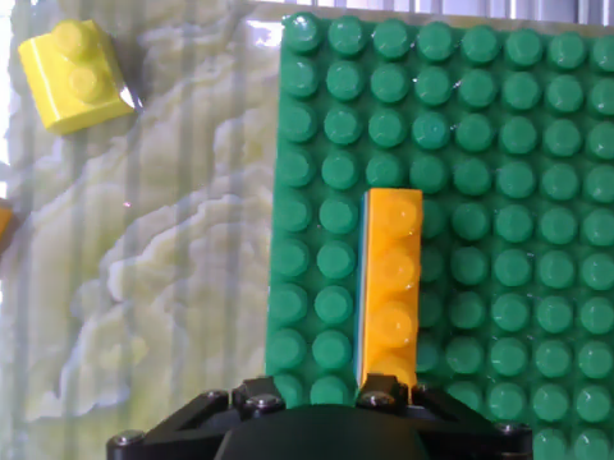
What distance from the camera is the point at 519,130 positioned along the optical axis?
0.811ft

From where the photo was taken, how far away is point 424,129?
0.814 feet

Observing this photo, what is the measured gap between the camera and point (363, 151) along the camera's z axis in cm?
25.2

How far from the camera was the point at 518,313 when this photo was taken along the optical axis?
246 millimetres

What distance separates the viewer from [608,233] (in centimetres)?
24.7

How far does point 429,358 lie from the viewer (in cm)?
24.6

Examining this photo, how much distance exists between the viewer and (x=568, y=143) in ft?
0.813

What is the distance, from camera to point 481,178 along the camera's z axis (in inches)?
9.73
